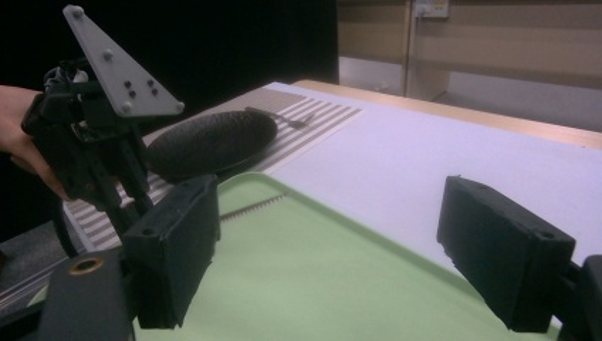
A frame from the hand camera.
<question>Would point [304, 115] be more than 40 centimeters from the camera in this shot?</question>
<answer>Yes</answer>
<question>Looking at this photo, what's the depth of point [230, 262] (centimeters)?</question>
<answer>29.7 centimeters</answer>
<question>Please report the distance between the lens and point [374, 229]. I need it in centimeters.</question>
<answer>32.1 centimeters</answer>
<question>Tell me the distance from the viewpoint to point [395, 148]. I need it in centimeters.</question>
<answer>45.2 centimeters</answer>
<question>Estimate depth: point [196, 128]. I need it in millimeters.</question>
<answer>551 millimeters</answer>
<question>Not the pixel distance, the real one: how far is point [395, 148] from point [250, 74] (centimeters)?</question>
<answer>65.3 centimeters</answer>
